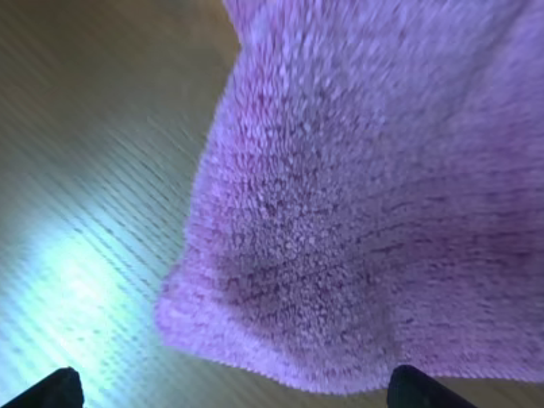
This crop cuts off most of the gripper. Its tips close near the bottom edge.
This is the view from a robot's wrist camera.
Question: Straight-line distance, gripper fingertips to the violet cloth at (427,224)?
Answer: approx. 100 mm

